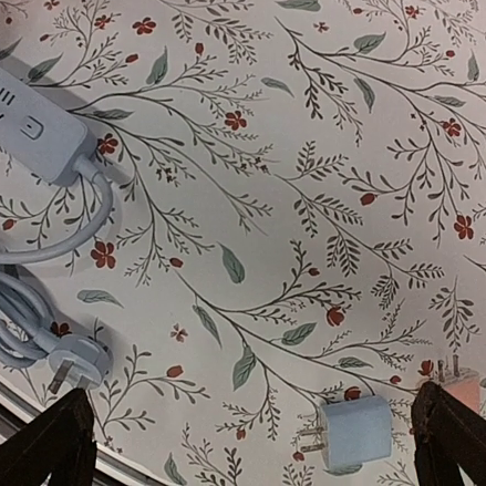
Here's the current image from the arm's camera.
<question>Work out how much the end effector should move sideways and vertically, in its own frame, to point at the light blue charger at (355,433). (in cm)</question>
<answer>right: 6.5 centimetres, down: 11.7 centimetres</answer>
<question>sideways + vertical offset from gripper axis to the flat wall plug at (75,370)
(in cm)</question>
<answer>left: 10.7 centimetres, down: 8.4 centimetres</answer>
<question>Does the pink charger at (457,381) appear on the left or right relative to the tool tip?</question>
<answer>right</answer>
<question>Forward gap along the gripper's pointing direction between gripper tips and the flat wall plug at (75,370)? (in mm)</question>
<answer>84 millimetres</answer>
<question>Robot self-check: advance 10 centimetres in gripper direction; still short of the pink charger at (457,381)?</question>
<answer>nope</answer>
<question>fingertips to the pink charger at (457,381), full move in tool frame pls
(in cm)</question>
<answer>right: 13.9 centimetres, down: 10.0 centimetres, forward: 8.2 centimetres</answer>
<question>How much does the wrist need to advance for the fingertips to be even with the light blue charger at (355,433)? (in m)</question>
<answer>0.064 metres</answer>
